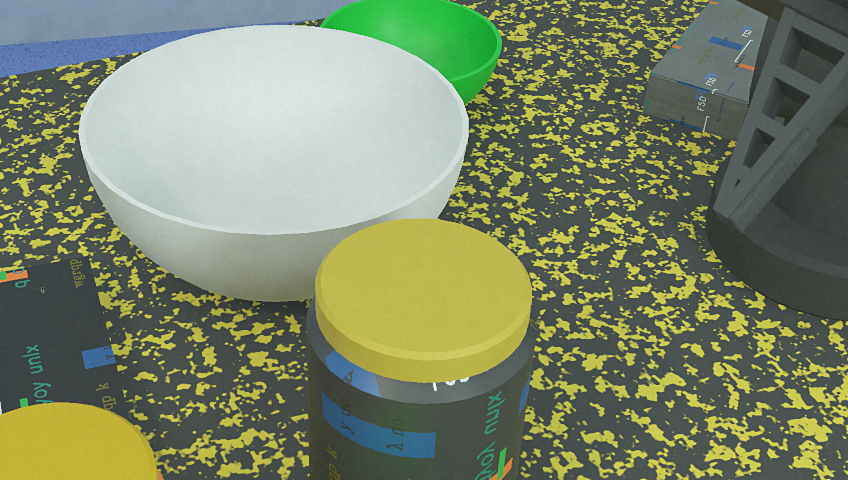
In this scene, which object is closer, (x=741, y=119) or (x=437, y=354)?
(x=437, y=354)

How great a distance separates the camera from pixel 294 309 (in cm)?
60.7

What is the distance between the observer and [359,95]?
2.233 feet

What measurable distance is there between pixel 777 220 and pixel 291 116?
27.7 centimetres

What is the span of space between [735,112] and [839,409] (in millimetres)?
235

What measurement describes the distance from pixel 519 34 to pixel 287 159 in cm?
24.1

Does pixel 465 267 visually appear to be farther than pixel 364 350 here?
Yes

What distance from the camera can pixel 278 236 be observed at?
1.718ft

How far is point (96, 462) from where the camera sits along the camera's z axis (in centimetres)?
37.1

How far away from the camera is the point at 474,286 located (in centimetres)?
44.6

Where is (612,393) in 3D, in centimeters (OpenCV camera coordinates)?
(9.0, 7.4, 57.0)

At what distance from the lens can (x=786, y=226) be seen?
62.4 cm

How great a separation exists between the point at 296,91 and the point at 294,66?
0.048 ft

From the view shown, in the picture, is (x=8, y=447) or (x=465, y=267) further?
(x=465, y=267)

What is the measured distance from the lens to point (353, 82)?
67.9 centimetres

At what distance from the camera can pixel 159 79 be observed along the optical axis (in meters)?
0.65

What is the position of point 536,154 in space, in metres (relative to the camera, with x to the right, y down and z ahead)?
(0.069, -0.052, 0.729)
